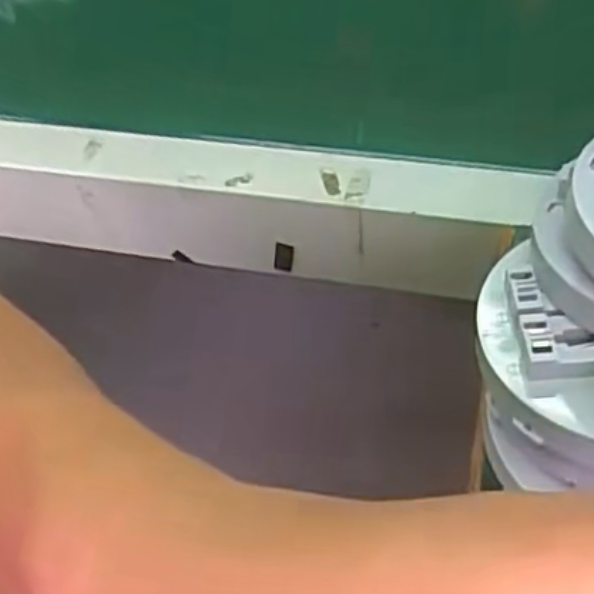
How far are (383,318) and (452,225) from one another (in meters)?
0.09

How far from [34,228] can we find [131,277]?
0.208ft

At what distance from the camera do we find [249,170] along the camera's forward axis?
42.4 centimetres

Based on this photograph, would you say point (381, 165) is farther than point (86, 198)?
No

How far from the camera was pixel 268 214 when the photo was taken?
420 mm

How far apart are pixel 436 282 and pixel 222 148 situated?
134mm

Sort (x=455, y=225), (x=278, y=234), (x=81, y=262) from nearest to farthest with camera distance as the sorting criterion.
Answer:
(x=455, y=225), (x=278, y=234), (x=81, y=262)

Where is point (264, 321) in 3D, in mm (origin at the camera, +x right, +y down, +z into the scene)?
(-20, 14, 486)

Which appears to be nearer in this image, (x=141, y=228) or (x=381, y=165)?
(x=381, y=165)

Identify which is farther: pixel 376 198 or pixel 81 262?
pixel 81 262

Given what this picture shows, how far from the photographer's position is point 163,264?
476 mm

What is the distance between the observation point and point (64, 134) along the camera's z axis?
0.46 meters

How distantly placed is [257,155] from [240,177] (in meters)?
0.02

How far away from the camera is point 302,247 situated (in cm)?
43.3

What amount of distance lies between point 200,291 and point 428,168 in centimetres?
16.1

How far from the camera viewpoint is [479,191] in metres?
0.39

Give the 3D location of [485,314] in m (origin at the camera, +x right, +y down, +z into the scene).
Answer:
(0.068, 0.006, 0.290)

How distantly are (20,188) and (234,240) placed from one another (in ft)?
0.42

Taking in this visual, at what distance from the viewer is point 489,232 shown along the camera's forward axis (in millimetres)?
386

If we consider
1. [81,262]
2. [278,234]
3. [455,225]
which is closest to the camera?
[455,225]

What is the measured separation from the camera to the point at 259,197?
41.1 cm

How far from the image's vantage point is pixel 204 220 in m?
0.44

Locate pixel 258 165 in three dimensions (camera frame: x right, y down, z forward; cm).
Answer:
(-2.0, -7.0, 42.7)
